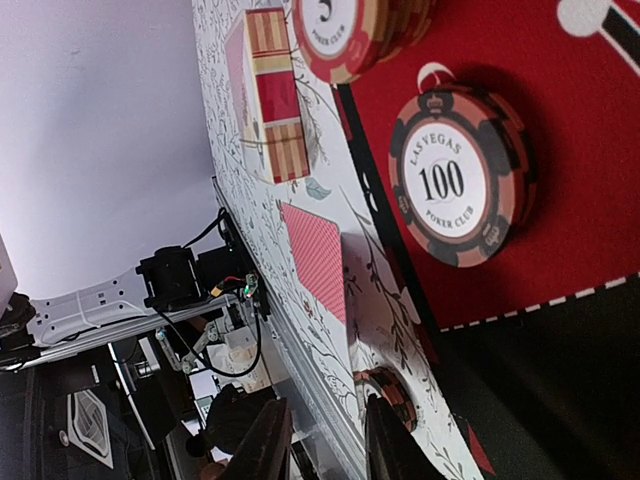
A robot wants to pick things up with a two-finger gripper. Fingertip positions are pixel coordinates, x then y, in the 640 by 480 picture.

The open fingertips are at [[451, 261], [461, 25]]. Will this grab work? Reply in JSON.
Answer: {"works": false, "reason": "blocked"}

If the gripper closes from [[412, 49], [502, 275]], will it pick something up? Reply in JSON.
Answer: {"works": false, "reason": "blocked"}

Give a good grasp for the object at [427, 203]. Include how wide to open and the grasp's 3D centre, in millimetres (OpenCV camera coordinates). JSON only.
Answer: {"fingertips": [[389, 218], [612, 95]], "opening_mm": 79, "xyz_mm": [33, -14, 73]}

